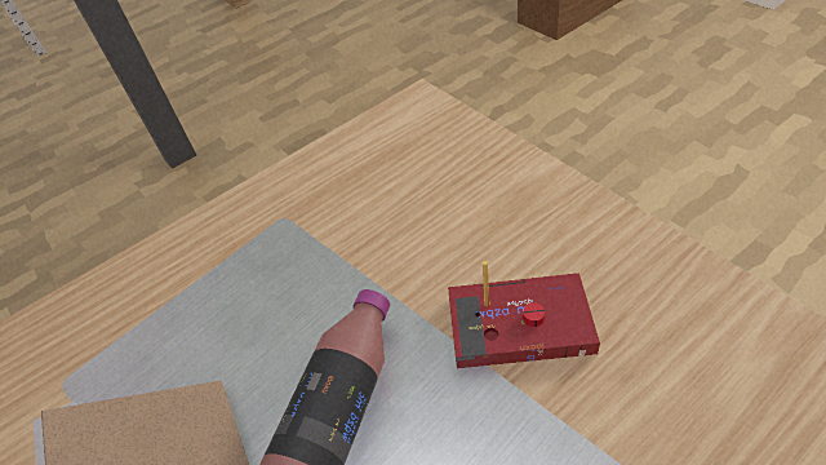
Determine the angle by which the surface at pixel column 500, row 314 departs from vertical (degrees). 90
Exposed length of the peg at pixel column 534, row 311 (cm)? 1.0
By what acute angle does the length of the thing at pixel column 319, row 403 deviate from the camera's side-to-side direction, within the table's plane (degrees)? 72
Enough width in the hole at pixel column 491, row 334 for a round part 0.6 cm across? yes
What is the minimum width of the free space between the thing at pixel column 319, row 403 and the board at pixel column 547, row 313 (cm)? 5.2
